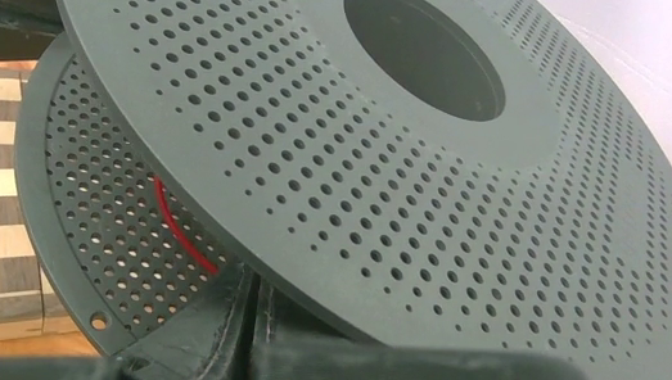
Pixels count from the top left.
### Depth-wise, how much farther is pixel <59, 127> than pixel <167, 367>? Tell me briefly.
Approximately 0.079 metres.

### Which is nearer to the camera, would you say: pixel <237, 313> or pixel <431, 7>? Tell me briefly.
Pixel <237, 313>, I think.

### Taking depth into account, what's the distance between pixel <167, 367> and pixel <237, 313>? Tell me briefly.
Just about 0.026 metres.

### Pixel <59, 127> from pixel <362, 180>, distance? Tell me briefly.
~0.096 metres

### Find the distance between pixel <431, 7> and pixel <116, 13>. Tell me briefly.
Somewhere around 0.097 metres.

### Depth estimate for pixel <362, 180>, please. Answer in a sentence.
It's roughly 0.104 metres from the lens.

### What depth would a depth sensor at the camera report for pixel <116, 13>? Answer in a sentence.
The depth is 0.095 metres.

